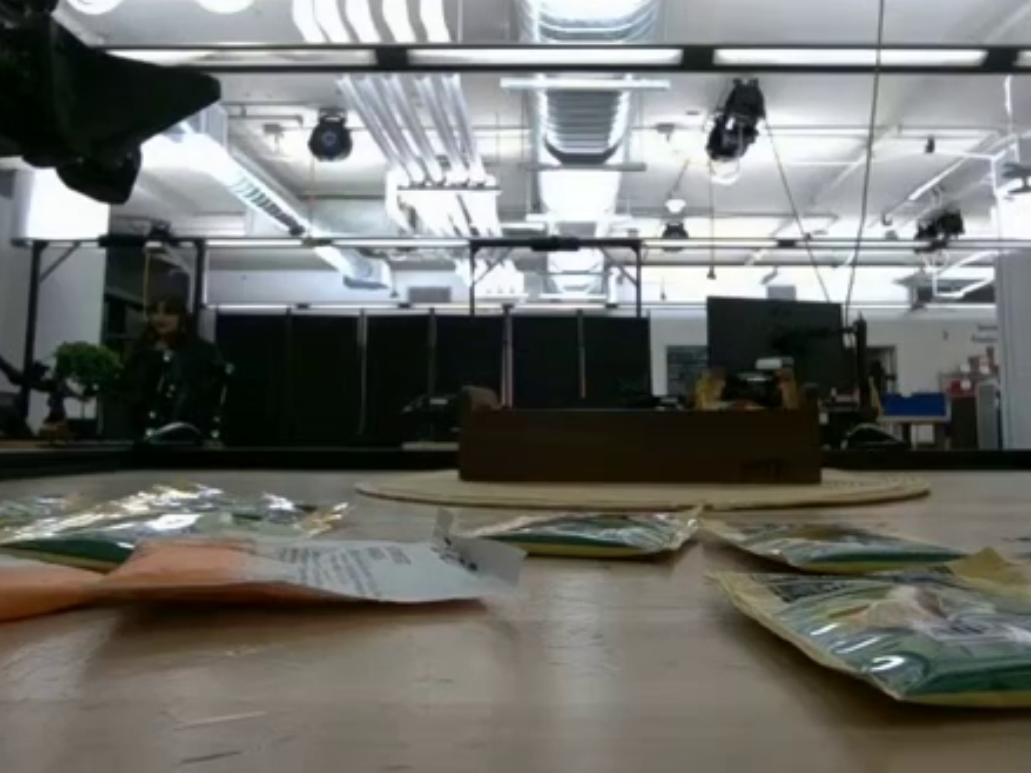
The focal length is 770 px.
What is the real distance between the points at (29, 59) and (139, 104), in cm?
4.9
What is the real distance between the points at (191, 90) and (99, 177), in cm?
9.9
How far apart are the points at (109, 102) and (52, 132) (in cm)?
3.3
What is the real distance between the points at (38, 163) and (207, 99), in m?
0.100
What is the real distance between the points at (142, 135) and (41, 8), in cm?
9.5
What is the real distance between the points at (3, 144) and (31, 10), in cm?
8.6
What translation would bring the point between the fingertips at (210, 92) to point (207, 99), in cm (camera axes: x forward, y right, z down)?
-0.4, 0.1, 0.5
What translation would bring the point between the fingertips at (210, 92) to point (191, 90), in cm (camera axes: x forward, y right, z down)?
-0.7, -0.7, 0.1
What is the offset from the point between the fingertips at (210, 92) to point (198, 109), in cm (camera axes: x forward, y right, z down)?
0.1, -0.7, 0.8
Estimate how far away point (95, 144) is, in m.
0.411
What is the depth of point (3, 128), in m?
0.382
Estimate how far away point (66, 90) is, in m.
0.387
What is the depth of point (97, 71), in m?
0.393
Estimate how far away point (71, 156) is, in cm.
42.8
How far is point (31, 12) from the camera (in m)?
0.416
